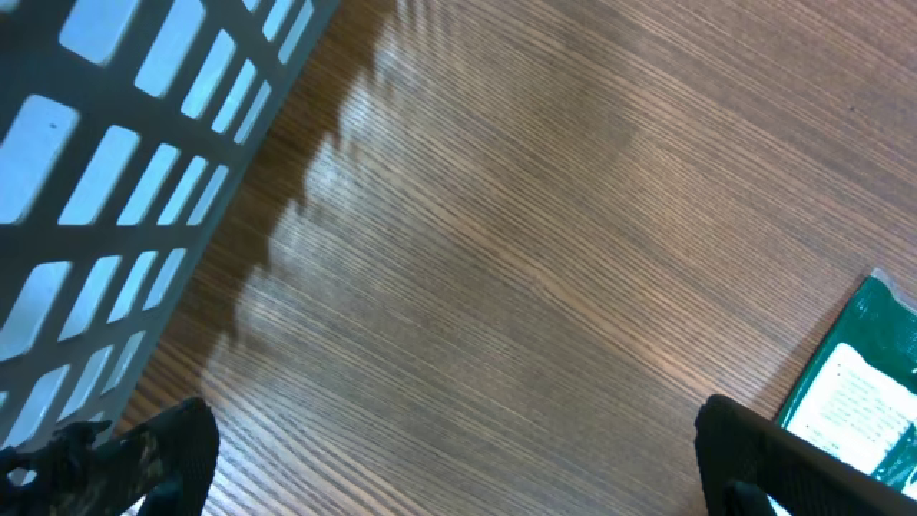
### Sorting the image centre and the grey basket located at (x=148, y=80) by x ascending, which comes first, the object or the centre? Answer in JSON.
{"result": "the object"}

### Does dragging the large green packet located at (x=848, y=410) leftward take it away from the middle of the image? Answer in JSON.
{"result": "no"}

